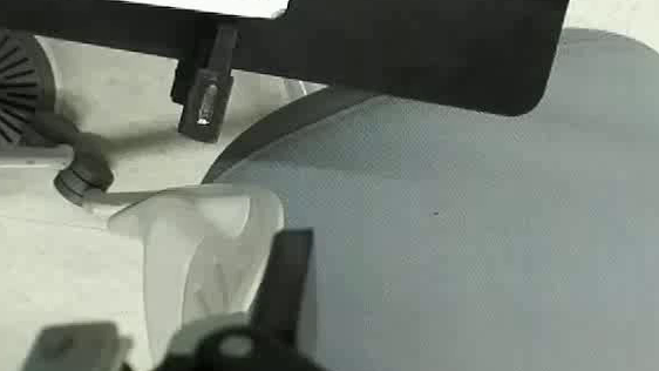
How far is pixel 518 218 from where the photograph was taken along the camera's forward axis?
2.447 ft

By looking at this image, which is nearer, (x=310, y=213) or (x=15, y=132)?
(x=310, y=213)

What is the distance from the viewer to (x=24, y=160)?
1.12m

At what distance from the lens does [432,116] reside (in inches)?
27.90

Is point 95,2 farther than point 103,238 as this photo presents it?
No

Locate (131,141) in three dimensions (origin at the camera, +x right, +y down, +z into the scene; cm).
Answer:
(-28.2, -6.4, 126.4)

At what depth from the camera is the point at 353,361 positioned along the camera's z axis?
2.525ft

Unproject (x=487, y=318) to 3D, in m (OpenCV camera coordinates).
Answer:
(0.143, 0.120, 0.770)

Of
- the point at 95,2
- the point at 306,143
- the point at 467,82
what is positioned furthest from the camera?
the point at 306,143

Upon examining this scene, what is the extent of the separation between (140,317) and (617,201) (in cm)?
82.4

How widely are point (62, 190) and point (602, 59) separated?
76.4cm

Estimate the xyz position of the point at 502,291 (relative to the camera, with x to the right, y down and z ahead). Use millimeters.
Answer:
(156, 95, 764)

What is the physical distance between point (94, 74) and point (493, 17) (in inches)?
31.99

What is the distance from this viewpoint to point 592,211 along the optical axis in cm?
75.5

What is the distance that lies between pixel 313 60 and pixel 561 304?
0.38 m

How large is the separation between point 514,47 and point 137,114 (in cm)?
80.3

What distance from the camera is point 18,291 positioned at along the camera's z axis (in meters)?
1.31

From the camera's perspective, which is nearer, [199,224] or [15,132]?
[199,224]

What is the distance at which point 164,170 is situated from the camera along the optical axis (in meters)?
1.28

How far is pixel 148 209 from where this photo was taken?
67.9cm

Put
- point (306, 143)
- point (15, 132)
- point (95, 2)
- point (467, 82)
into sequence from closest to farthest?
point (95, 2) < point (467, 82) < point (306, 143) < point (15, 132)

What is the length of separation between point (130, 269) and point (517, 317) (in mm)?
718

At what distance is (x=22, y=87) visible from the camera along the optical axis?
3.975 feet
